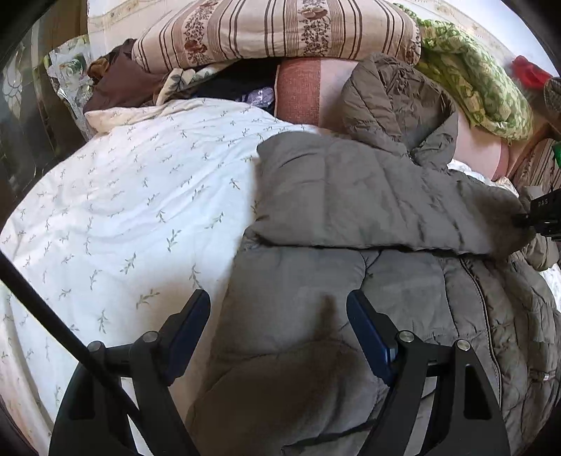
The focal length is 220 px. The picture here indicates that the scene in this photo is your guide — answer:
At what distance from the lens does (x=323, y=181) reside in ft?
0.631

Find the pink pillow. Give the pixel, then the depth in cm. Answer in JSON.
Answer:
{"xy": [305, 93], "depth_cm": 41.8}

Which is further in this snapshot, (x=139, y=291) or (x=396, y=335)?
(x=139, y=291)

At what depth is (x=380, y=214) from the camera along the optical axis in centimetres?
17.0

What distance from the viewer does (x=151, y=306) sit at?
0.154m

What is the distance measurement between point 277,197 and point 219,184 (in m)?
0.115

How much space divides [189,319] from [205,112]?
475 millimetres

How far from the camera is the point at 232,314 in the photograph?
5.20 inches

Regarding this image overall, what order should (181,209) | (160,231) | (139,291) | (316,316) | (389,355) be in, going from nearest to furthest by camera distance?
(389,355) < (316,316) < (139,291) < (160,231) < (181,209)

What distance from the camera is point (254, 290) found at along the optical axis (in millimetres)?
145

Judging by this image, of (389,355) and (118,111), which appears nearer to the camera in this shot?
(389,355)

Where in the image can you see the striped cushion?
(276,31)

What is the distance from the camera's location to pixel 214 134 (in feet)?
1.193

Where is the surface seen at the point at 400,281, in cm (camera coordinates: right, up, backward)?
(9.8, -3.8, -15.2)

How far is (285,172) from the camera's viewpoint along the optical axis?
20.4 centimetres

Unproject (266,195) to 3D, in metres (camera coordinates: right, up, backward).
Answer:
(-0.012, 0.036, -0.198)

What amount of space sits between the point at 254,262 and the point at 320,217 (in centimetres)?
6.3

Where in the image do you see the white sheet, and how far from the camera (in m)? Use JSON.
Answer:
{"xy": [133, 196], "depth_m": 0.250}

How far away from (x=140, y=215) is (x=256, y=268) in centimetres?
17.2

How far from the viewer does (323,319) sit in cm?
13.4
